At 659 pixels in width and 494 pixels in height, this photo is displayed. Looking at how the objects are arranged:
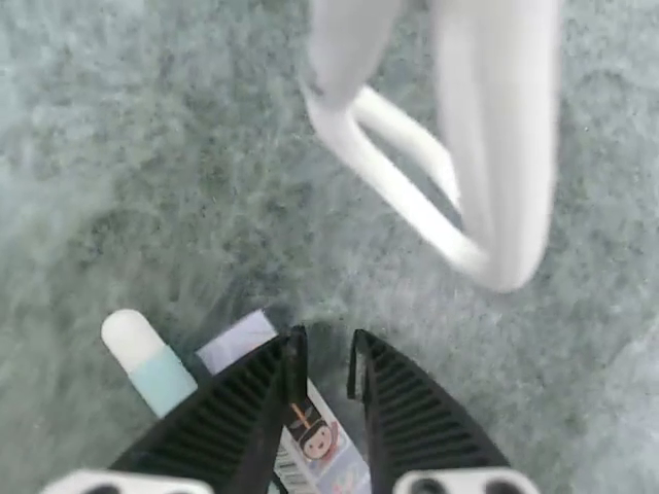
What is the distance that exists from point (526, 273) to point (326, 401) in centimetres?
7.4

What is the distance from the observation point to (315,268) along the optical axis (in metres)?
0.140

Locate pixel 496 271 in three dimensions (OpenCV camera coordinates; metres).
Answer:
(0.050, 0.007, 0.146)

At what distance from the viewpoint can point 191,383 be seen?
0.127 meters

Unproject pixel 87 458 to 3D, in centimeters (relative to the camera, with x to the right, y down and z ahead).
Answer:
(-7.0, 5.9, 12.9)

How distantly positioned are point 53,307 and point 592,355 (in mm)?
164

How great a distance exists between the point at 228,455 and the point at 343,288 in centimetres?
6.5

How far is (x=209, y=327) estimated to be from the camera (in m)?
0.135

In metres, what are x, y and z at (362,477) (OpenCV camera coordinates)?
(0.007, 0.066, 0.134)

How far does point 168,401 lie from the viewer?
0.123m

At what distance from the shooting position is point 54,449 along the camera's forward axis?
12.8 centimetres

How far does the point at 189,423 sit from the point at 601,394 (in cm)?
12.9

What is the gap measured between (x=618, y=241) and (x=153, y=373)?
0.150 metres

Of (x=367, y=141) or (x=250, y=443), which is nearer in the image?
(x=250, y=443)

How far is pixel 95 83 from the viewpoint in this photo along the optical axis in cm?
13.3

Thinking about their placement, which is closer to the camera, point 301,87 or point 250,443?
point 250,443

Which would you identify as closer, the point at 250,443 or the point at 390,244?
the point at 250,443

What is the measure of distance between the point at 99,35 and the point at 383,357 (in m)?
0.120

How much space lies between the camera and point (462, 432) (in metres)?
0.090

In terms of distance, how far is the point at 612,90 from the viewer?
16.0cm

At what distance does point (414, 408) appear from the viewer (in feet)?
0.319
